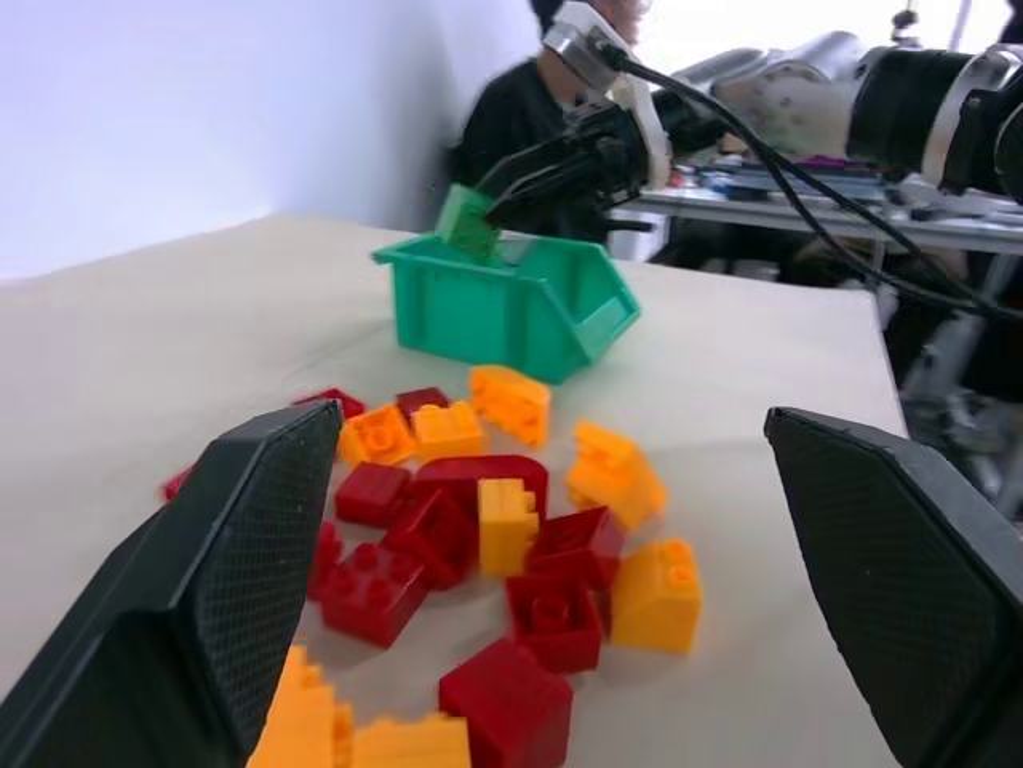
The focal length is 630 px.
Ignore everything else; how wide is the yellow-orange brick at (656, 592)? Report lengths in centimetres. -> 3 cm
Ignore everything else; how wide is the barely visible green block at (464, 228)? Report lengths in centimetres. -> 4 cm
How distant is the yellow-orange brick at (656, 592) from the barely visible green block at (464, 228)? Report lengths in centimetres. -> 26 cm
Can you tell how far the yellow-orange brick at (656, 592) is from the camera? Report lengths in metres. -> 0.22 m
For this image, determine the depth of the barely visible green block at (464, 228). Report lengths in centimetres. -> 40 cm
